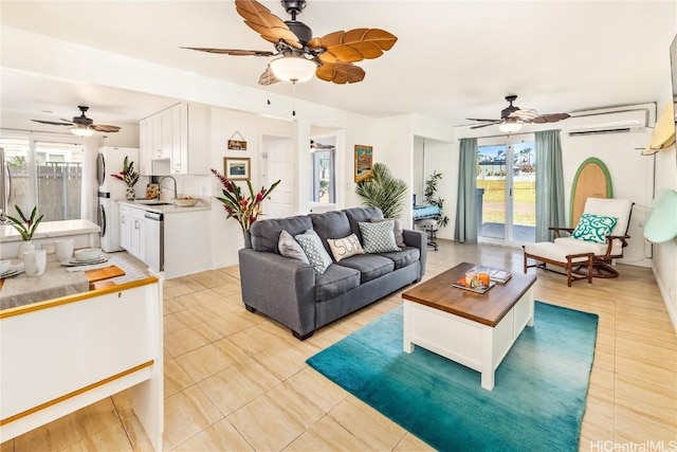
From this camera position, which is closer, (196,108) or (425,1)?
(425,1)

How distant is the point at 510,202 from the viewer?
6586 mm

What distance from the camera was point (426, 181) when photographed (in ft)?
25.3

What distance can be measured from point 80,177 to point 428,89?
22.1ft

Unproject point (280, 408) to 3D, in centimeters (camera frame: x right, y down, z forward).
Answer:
(-35, 109, 195)

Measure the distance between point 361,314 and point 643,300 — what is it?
3.24m

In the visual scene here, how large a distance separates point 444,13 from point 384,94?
2251mm

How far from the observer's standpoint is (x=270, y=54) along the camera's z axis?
2197mm

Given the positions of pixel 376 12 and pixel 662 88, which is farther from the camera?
pixel 662 88

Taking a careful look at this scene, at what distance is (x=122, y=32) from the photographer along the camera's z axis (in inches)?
107

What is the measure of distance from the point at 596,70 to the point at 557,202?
2.80 meters

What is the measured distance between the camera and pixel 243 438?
1719mm

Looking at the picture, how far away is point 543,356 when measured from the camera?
249cm

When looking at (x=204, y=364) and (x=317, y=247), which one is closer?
(x=204, y=364)

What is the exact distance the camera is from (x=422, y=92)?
446cm

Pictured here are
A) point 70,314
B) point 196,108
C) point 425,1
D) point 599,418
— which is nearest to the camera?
point 70,314

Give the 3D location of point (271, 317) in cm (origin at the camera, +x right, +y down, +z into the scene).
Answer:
(-62, 84, 298)

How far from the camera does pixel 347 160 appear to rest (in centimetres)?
602

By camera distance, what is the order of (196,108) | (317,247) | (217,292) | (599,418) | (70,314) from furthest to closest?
(196,108), (217,292), (317,247), (599,418), (70,314)

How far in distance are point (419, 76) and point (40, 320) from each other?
3.92 metres

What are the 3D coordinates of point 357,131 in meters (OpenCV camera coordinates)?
(0.35, -1.77, 6.08)

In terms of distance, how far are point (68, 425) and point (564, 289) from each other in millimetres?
4843

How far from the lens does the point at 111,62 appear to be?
3158mm
